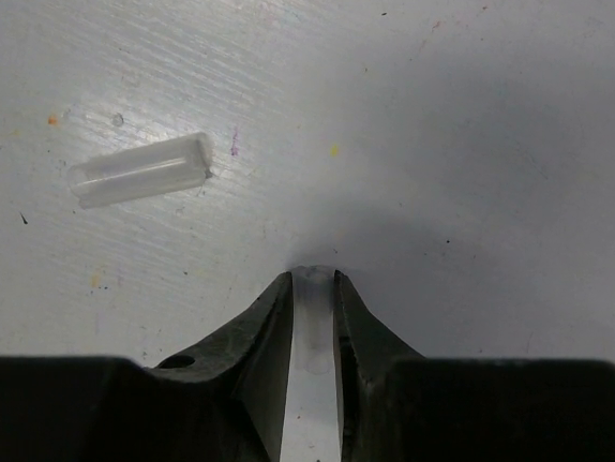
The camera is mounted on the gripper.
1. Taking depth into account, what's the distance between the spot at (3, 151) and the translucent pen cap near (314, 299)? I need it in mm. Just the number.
114
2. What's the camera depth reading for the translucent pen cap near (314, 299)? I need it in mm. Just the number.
153
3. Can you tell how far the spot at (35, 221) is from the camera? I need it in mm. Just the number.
150
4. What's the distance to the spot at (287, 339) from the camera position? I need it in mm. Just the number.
142
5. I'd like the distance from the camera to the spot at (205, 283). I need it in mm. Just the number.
154
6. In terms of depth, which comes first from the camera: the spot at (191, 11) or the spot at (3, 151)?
spot at (191, 11)
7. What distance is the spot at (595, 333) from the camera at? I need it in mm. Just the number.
149
